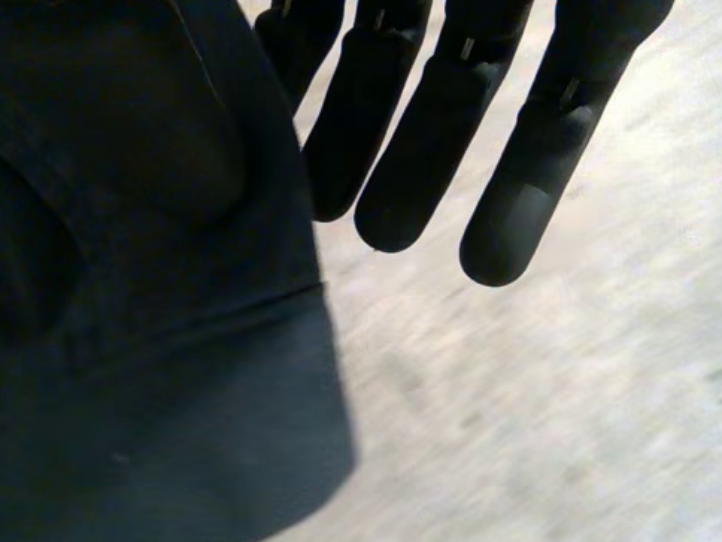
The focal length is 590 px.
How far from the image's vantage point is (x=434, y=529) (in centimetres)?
52.7

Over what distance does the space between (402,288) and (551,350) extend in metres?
0.158

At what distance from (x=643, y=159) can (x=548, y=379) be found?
280mm

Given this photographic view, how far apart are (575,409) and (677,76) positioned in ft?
1.376

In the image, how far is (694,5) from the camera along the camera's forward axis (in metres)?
0.747

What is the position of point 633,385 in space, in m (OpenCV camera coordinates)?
(0.266, 0.113, 0.597)

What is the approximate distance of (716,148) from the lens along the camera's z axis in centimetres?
69.4

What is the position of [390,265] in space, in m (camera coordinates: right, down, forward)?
(0.028, -0.006, 0.588)

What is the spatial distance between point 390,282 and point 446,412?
0.438 feet

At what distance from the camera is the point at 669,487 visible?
22.63 inches

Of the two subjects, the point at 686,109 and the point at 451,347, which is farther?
the point at 686,109

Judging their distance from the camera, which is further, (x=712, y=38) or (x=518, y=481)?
(x=712, y=38)

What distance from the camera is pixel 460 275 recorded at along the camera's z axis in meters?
0.598

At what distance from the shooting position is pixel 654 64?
712mm

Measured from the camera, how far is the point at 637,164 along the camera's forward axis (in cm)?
66.9

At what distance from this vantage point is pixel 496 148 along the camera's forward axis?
2.106 feet

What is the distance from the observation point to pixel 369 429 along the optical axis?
54.1 centimetres

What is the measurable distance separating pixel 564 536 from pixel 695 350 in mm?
234

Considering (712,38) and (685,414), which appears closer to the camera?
(685,414)

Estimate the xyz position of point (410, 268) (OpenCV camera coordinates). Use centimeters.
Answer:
(4.9, -0.3, 59.1)

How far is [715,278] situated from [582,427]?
22.7cm
